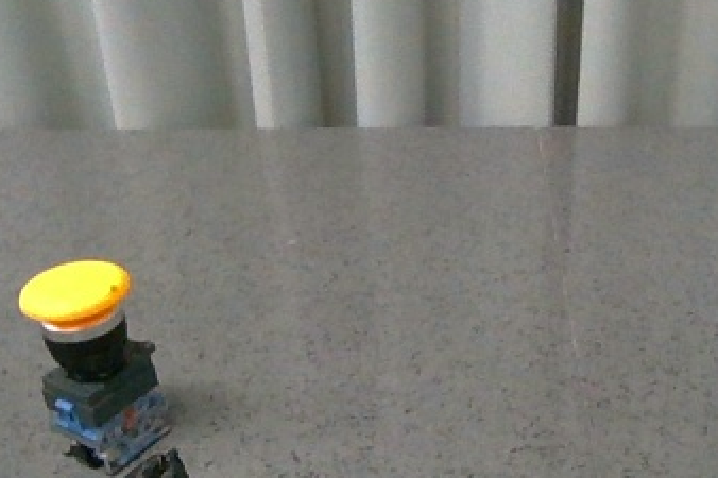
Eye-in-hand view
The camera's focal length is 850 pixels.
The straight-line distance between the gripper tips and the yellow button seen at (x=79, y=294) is 0.24 meters.
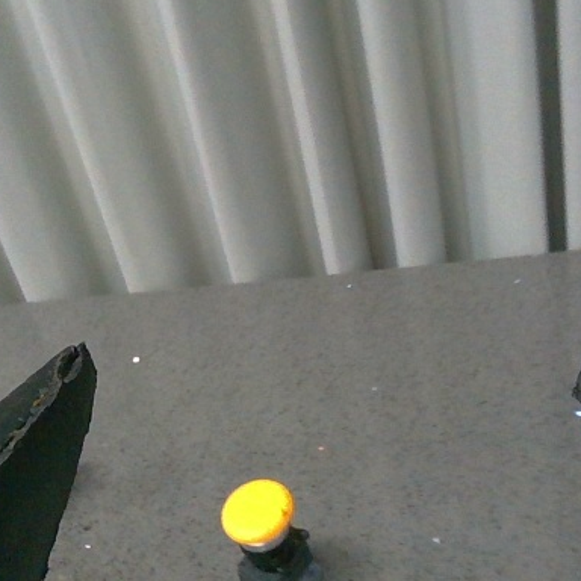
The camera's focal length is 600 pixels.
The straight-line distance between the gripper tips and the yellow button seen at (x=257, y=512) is 0.24 meters.
